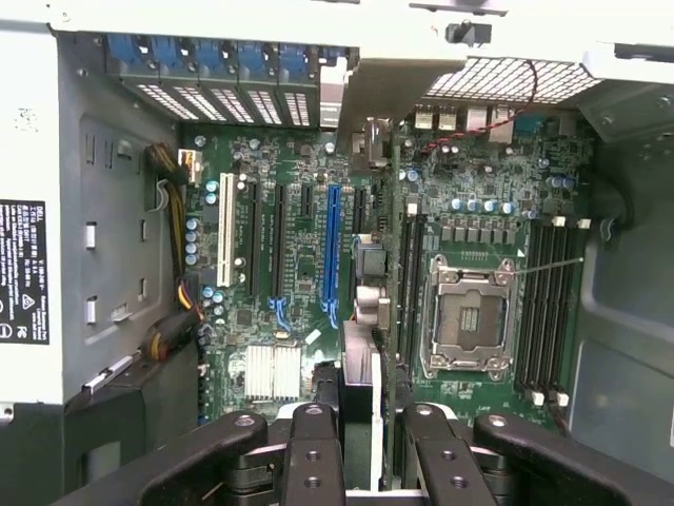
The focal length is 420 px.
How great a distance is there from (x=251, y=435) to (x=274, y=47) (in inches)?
7.18

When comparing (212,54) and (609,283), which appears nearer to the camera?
(212,54)

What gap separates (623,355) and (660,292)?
5.5cm

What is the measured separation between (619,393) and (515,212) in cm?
15.1

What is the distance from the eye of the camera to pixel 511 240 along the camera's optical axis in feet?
1.08

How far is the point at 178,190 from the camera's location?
299 millimetres

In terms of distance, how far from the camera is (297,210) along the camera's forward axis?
326 millimetres

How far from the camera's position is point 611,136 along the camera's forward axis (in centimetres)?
27.0

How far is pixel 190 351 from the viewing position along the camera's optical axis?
301 millimetres

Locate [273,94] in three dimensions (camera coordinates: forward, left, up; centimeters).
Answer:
(23.1, 3.5, 9.2)

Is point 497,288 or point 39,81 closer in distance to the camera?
point 39,81

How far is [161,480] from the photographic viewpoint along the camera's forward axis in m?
0.08

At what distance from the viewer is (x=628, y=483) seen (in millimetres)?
76

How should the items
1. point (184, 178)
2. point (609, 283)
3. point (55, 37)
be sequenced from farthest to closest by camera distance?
point (609, 283)
point (184, 178)
point (55, 37)

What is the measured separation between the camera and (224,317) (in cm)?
33.2

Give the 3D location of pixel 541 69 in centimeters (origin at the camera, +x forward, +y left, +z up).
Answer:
(22.3, -11.2, 10.3)

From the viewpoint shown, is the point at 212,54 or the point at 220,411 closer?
the point at 212,54

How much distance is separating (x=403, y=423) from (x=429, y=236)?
9.32 inches

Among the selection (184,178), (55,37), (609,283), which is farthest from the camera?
(609,283)

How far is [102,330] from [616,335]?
34.1cm

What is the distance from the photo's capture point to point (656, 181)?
0.880ft

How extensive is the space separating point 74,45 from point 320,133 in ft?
0.57

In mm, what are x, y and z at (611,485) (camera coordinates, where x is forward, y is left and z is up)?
(76, -51, -42)
